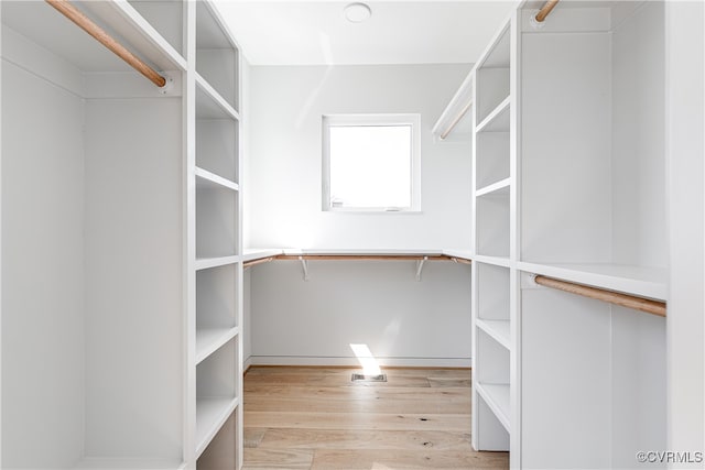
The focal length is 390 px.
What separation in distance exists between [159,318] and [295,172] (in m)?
1.93

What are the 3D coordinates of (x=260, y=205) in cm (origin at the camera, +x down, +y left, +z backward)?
(-22, 68, -288)

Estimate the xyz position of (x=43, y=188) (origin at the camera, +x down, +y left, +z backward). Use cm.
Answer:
(-12, 82, -103)

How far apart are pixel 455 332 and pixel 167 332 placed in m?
2.24

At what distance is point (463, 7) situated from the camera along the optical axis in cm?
217

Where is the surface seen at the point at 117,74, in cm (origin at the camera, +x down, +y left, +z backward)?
(-47, 68, -112)

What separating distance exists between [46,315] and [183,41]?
32.9 inches

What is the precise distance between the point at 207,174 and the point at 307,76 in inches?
74.2

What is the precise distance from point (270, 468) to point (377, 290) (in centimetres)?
150

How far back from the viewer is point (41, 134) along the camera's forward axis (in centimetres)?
103

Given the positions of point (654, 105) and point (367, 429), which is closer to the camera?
point (654, 105)

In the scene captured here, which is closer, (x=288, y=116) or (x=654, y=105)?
(x=654, y=105)

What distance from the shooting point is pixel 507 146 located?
71.0 inches

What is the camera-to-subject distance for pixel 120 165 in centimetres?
111

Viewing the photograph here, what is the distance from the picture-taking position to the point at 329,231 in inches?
113

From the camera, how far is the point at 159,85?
106 cm

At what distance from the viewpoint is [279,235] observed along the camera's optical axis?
287 centimetres

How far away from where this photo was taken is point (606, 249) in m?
1.26

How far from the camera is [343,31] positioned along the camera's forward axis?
242 cm

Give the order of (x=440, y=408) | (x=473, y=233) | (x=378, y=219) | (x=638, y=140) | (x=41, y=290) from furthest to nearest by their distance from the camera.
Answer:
1. (x=378, y=219)
2. (x=440, y=408)
3. (x=473, y=233)
4. (x=638, y=140)
5. (x=41, y=290)

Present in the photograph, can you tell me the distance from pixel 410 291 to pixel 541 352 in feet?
5.36

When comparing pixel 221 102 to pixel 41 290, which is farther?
pixel 221 102

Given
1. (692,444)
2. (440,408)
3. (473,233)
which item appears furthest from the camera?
(440,408)
